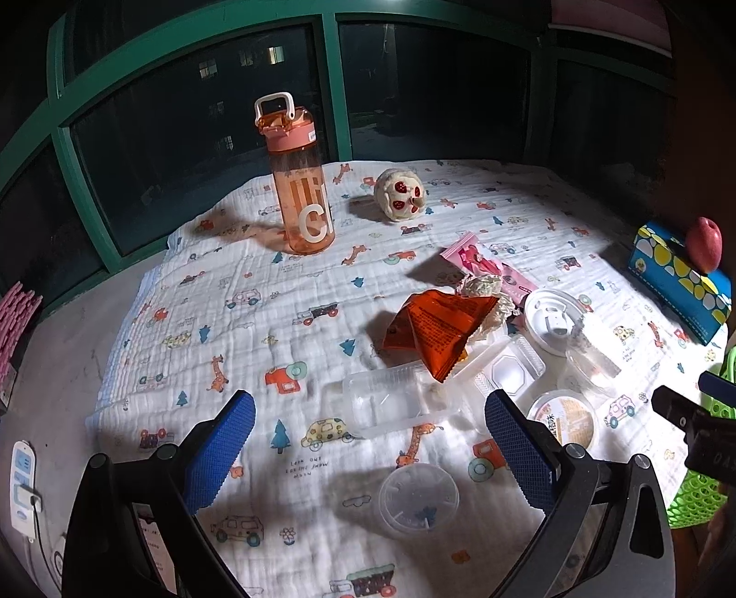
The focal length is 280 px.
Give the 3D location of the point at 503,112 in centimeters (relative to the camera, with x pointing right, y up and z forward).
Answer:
(38.3, 56.2, 58.0)

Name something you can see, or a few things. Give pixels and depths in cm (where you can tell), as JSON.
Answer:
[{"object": "blue box", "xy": [681, 276]}, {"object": "white lid", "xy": [554, 320], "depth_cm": 27.3}, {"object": "red apple", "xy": [704, 244]}, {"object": "green basket", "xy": [699, 488]}, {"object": "plush toy", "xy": [400, 193], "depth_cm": 41.5}, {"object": "clear round lid", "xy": [419, 499]}]

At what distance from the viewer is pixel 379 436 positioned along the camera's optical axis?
218 millimetres

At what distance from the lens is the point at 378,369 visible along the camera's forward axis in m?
0.26

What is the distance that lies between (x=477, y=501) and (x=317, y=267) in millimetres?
337

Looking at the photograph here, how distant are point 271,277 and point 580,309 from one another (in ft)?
1.35

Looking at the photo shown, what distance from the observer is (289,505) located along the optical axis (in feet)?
0.58

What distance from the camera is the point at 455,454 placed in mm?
198

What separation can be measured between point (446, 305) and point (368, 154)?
49.2 centimetres

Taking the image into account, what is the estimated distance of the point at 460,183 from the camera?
580mm

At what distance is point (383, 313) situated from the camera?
309 mm

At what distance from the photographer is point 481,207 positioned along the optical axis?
1.615ft

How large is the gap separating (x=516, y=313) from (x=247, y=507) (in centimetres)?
32.7

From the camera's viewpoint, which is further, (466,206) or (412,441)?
(466,206)

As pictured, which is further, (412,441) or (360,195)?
(360,195)

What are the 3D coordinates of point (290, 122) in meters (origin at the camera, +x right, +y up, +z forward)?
(-0.091, 0.227, 0.273)

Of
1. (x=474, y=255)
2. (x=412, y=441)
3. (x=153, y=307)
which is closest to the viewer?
(x=412, y=441)

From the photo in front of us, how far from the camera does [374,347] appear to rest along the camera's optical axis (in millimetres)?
281
